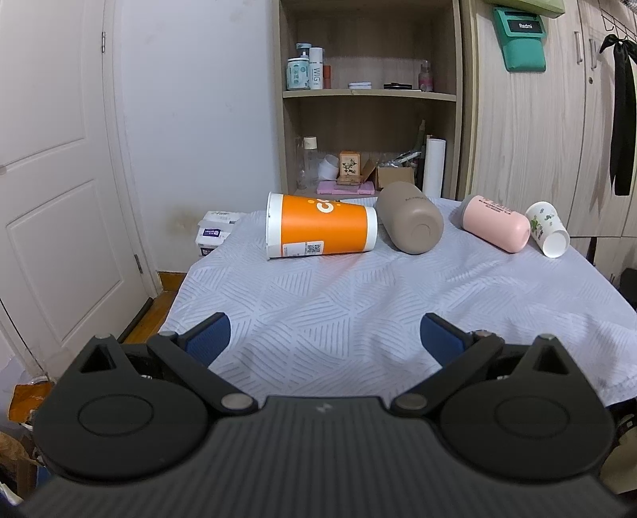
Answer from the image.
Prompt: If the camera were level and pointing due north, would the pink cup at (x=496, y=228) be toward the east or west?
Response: east

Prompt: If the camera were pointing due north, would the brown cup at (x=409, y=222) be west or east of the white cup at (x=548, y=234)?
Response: west

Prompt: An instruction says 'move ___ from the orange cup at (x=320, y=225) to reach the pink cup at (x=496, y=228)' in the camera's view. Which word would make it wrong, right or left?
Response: left

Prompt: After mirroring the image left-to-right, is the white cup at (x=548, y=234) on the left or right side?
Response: left

